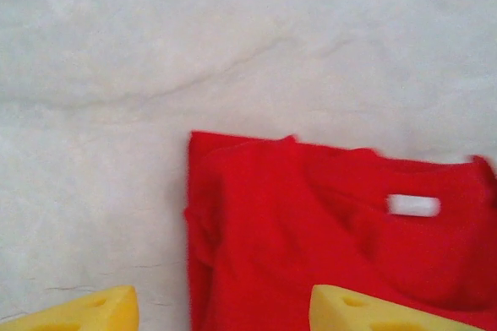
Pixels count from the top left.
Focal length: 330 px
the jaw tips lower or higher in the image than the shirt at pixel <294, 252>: lower
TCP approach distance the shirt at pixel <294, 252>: 70 mm
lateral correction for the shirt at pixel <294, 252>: right
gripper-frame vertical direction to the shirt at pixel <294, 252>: down
